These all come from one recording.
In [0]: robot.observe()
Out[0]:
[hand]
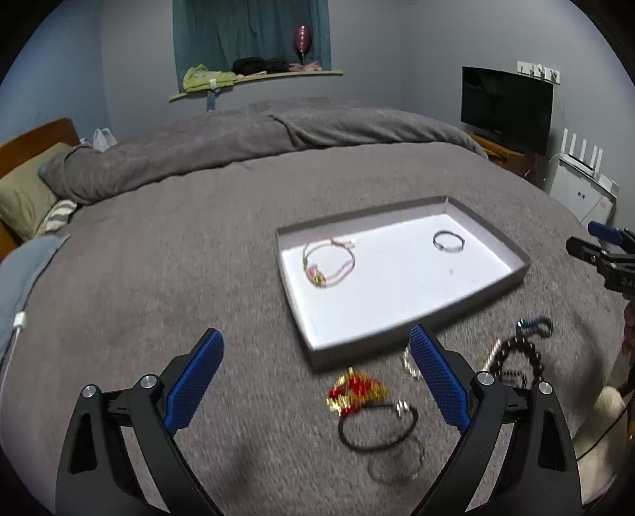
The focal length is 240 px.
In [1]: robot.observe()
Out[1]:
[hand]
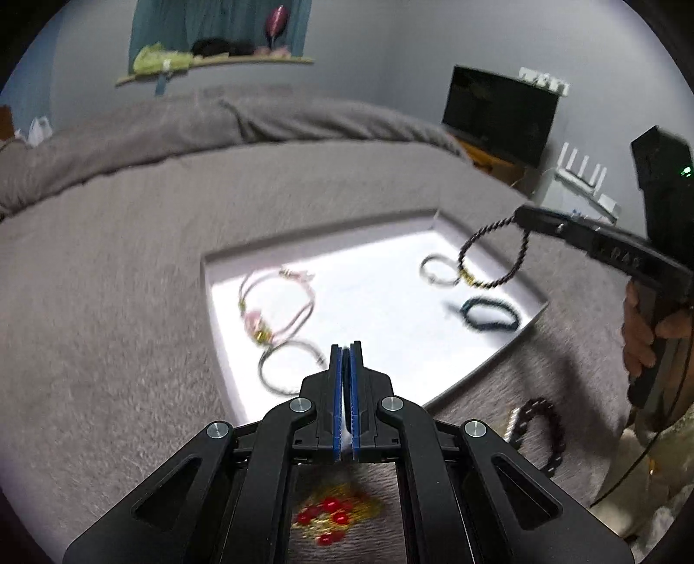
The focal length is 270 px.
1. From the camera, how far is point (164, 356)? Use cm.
17.1 cm
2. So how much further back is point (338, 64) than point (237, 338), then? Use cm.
153.6 cm
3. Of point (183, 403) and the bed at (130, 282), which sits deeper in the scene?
the bed at (130, 282)
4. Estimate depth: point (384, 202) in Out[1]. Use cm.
40.2 cm
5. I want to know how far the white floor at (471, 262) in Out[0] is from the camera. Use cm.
27.8 cm
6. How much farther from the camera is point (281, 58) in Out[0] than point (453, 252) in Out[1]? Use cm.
166.1 cm
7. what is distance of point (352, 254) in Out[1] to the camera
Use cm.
28.6 cm
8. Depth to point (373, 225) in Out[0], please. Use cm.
35.0 cm
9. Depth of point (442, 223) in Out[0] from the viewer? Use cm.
35.2 cm
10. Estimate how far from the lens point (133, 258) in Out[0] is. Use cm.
35.4 cm
